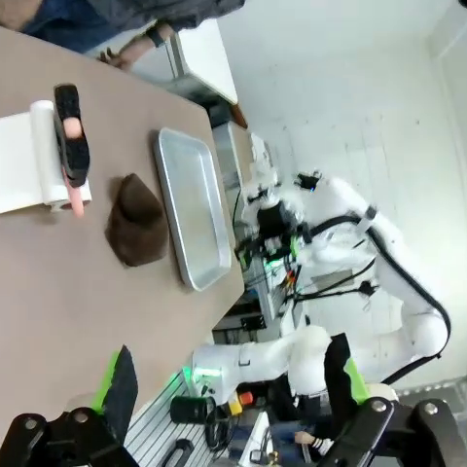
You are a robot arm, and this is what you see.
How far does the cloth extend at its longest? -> 0.146 metres
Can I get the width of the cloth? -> 0.097 metres
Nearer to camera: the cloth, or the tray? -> the cloth
